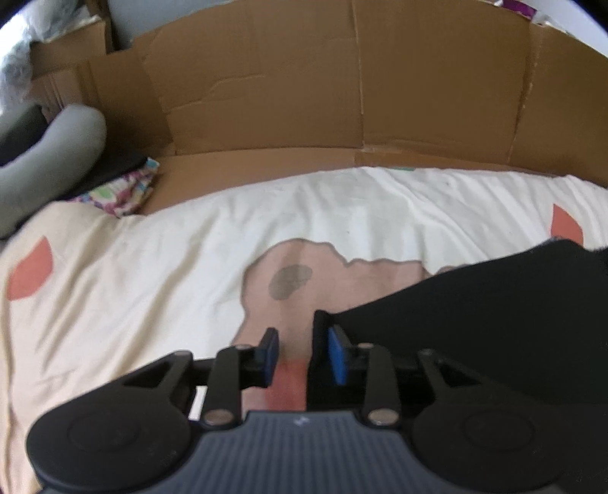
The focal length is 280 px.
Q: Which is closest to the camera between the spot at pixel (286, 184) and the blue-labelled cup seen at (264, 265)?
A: I can't see the blue-labelled cup here.
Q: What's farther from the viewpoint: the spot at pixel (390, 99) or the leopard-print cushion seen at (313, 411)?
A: I can't see the leopard-print cushion here.
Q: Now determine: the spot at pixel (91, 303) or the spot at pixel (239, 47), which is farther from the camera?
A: It's the spot at pixel (239, 47).
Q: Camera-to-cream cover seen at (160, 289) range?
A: Looks like 19.9cm.
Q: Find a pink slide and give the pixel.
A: I can't tell, because I don't see any pink slide.
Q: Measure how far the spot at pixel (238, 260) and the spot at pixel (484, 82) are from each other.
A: About 33.7cm, straight-line.
